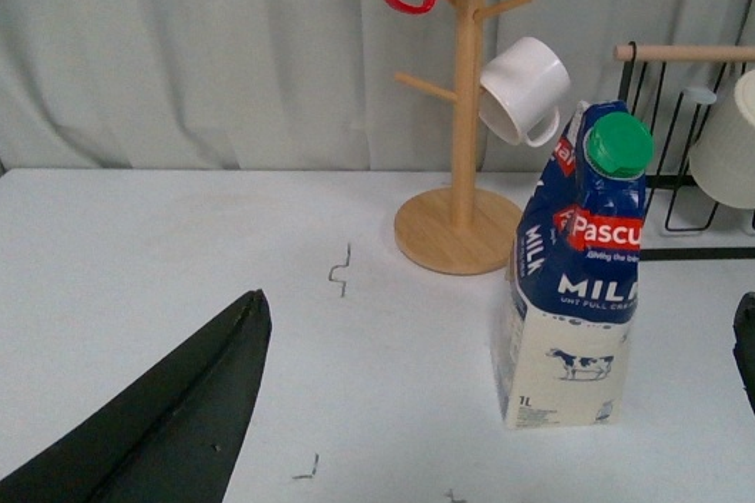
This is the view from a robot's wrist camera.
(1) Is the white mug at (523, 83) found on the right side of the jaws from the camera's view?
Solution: yes
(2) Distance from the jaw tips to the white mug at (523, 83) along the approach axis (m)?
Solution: 0.362
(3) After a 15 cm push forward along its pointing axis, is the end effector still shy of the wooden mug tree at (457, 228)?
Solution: yes
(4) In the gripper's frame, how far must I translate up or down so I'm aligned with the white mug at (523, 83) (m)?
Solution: 0.096 down
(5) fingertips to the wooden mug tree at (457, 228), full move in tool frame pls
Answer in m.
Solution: 0.008 right, 0.234 down, 0.353 forward
